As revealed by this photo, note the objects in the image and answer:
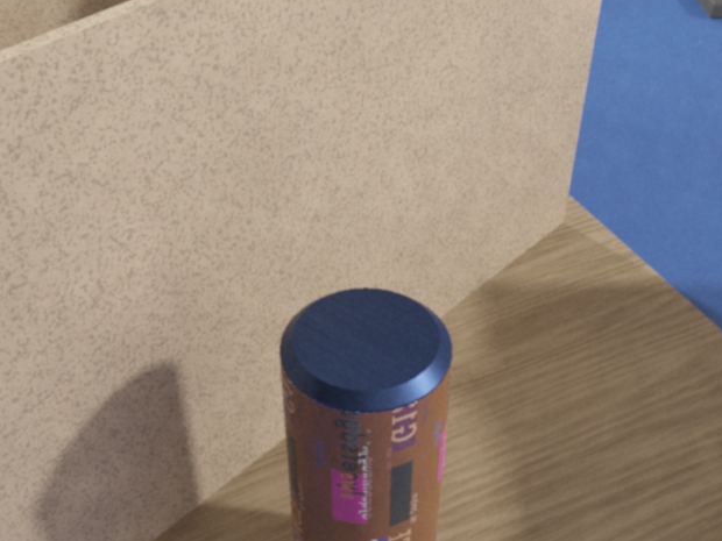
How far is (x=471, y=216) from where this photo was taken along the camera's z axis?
18.83 inches

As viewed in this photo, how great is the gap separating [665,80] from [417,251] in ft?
1.06

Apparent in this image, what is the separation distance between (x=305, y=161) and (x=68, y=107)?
10.8 centimetres

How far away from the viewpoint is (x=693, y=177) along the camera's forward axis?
59.9 centimetres

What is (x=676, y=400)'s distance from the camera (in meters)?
0.46

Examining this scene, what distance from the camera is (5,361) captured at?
11.79 inches

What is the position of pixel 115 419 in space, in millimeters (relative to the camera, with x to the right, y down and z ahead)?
(-87, 53, 350)

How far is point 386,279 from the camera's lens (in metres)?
0.45

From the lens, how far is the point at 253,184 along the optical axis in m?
0.35

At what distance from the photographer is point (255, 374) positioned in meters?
0.40

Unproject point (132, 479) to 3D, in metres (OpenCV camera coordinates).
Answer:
(-0.086, 0.079, 0.373)

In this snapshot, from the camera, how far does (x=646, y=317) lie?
50.3 cm
